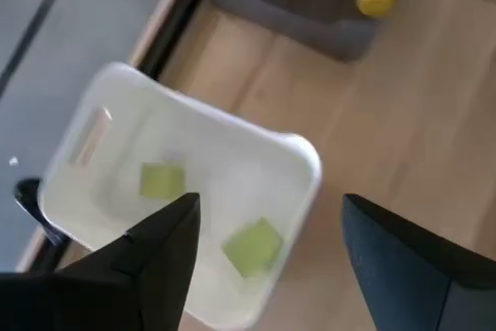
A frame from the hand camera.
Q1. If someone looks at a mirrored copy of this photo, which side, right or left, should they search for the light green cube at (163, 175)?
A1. right

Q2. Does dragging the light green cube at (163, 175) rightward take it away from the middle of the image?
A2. no

